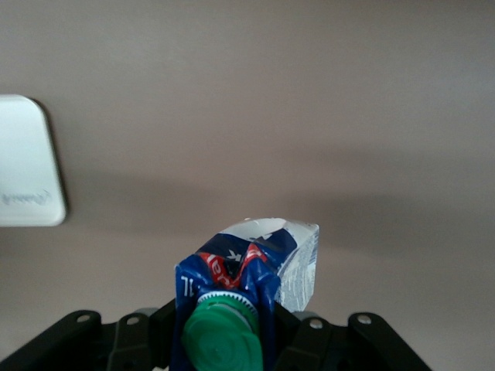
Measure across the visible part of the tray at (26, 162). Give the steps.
True span ≈ 22.3 cm
Opposite edges: (34, 100), (34, 226)
Span in the image = 226 - 100 = 126 px
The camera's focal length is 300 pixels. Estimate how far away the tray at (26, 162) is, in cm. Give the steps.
Depth = focal length * true span / span in the image = 300 * 22.3 / 126 = 53.1 cm
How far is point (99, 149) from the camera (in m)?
0.492
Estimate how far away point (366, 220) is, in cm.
50.4
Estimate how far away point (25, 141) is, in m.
0.489
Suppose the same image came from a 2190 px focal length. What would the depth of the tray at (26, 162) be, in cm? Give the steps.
Depth = focal length * true span / span in the image = 2190 * 22.3 / 126 = 387.6 cm
